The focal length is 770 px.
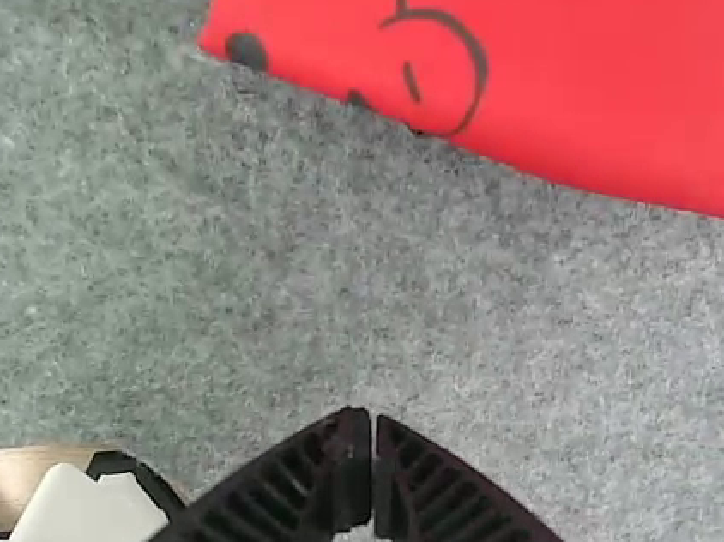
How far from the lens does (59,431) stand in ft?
0.783

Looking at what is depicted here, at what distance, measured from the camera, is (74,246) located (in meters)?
0.228

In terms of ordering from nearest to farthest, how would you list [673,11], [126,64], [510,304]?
[673,11], [126,64], [510,304]

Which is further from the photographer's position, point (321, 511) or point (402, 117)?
point (402, 117)

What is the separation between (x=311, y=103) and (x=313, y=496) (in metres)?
0.141

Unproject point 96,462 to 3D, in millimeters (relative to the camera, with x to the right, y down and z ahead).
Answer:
(-80, 58, 242)

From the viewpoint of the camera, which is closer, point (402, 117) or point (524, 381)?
point (402, 117)

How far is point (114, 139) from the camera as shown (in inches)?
8.76

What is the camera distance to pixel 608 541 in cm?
27.0

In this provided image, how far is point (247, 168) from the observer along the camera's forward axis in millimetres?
228

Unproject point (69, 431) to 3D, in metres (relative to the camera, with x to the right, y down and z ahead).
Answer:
(-0.087, 0.048, 0.239)

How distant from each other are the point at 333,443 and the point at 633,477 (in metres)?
0.180

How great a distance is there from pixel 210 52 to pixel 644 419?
0.617 ft

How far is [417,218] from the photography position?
0.774 feet

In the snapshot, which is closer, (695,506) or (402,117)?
(402,117)

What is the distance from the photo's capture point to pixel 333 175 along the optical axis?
9.08 inches

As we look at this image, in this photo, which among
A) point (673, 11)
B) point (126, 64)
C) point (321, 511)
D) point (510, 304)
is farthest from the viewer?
point (510, 304)

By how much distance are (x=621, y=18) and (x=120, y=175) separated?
14.1 centimetres

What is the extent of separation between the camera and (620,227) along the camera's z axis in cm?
24.4

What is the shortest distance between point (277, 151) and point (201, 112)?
0.023m

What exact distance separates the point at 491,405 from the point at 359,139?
0.097 meters

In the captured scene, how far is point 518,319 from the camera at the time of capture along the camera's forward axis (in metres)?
0.247

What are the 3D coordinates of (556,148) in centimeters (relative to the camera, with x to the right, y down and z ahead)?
(3.9, -2.5, 15.3)
